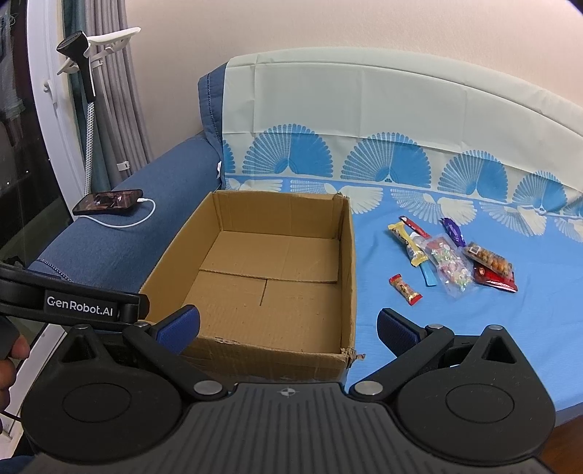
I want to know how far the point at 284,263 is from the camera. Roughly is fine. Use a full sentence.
In this image, the depth of the point at 284,263 is roughly 21 inches.
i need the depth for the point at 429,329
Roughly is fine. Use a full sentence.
The depth of the point at 429,329 is 3 inches.
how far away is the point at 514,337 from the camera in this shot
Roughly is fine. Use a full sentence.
The point at 514,337 sits 14 inches from the camera.
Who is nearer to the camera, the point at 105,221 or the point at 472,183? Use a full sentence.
Between the point at 472,183 and the point at 105,221, the nearer to the camera turns out to be the point at 105,221.
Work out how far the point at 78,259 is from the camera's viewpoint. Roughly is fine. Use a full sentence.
The camera sees the point at 78,259 at a depth of 14 inches.
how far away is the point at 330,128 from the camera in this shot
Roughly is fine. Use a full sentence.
The distance from the camera to the point at 330,128 comes out to 29 inches.
